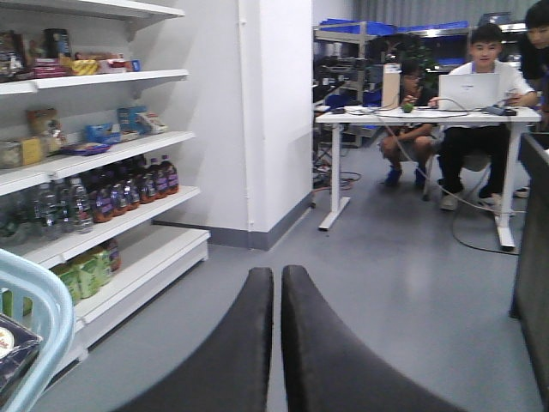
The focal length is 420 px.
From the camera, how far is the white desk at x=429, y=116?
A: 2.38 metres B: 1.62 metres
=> A
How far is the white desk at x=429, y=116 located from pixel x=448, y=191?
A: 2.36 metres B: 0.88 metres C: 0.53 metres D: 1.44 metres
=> B
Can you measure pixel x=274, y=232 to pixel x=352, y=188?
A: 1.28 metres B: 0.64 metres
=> A
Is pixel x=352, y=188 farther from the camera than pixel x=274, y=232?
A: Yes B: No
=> A
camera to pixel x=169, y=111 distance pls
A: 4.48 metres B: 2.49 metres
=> B
